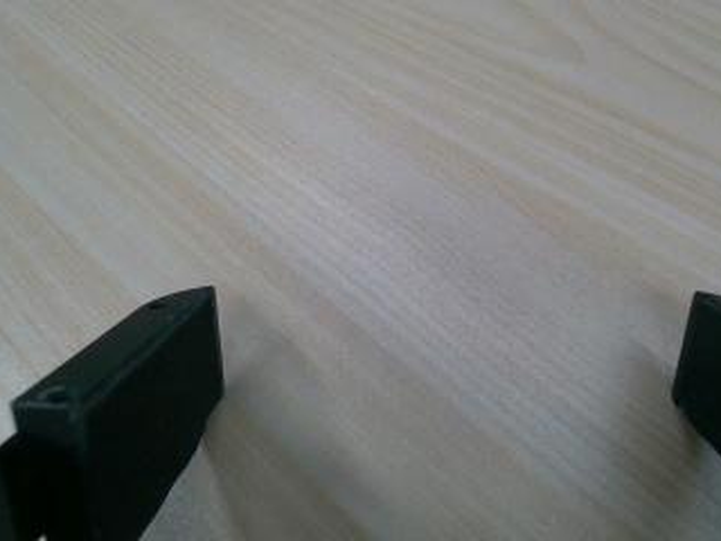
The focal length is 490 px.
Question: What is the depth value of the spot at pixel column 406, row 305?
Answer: ~108 mm

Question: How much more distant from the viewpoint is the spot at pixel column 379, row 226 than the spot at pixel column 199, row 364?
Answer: ~43 mm

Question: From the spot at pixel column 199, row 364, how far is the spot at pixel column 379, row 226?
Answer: ~57 mm

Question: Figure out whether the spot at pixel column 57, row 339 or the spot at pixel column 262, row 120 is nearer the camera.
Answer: the spot at pixel column 57, row 339

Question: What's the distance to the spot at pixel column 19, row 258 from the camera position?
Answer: ~122 mm

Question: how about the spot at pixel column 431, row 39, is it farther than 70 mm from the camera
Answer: yes

